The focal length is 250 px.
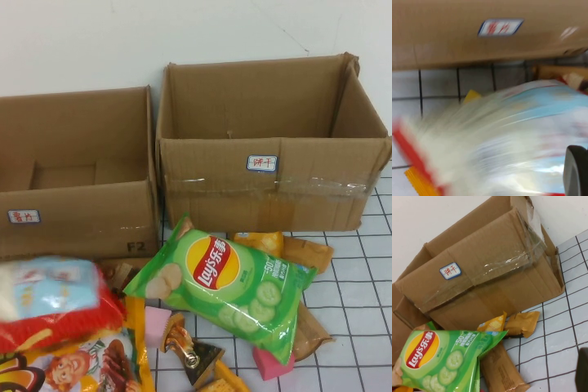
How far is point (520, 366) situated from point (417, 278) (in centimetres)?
23.9

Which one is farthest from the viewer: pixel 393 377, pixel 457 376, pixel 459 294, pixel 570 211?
pixel 570 211

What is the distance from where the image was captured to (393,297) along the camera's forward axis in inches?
27.66

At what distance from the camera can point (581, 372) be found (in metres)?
0.108

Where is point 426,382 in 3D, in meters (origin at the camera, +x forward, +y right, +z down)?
(0.364, -0.092, 0.129)

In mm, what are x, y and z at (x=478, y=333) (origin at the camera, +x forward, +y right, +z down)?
(386, -18, 62)

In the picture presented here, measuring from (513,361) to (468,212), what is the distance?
34.7 centimetres

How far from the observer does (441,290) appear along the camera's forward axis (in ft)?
1.518

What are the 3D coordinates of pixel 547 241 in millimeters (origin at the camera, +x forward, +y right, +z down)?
(553, 129, -118)

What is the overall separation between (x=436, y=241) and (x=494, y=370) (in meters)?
0.346

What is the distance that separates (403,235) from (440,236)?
0.095 metres

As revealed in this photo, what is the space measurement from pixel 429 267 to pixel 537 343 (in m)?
0.226

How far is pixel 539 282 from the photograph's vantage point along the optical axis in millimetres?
440

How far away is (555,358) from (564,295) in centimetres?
13.8

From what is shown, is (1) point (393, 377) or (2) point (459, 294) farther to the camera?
(2) point (459, 294)

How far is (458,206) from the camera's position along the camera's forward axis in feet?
1.837

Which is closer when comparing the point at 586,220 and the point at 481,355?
the point at 481,355

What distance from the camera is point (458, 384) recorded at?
13.19 inches

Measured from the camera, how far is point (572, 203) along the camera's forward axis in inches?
21.59

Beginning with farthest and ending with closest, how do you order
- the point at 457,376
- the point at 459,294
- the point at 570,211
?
the point at 570,211
the point at 459,294
the point at 457,376

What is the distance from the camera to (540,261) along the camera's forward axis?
41.3 cm

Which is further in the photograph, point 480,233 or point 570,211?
point 570,211

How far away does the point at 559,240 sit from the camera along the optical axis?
1.973 feet
